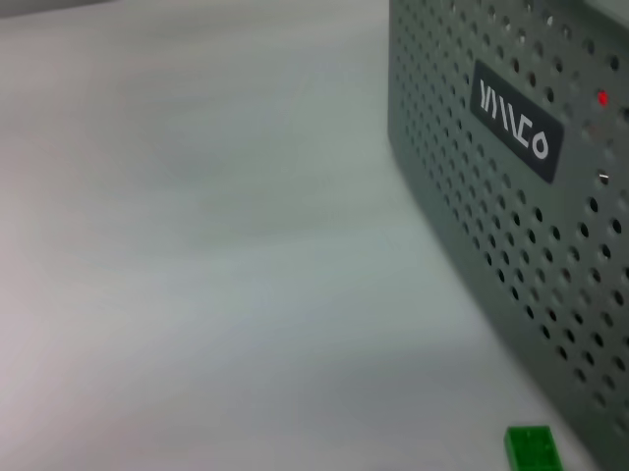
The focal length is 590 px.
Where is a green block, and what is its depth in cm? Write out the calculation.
Position in the image: (532, 450)
Edge pixels: (506, 448), (555, 448)
Apparent size = 555 - 506 = 49 px
True size ≈ 1.7 cm
Distance from the camera = focal length * true size / apparent size = 590 * 1.7 / 49 = 20.5 cm
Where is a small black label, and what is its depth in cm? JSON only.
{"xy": [529, 131], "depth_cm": 19.8}
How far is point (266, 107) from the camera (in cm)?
41.7
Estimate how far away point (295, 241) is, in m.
0.316
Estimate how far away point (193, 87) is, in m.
0.443
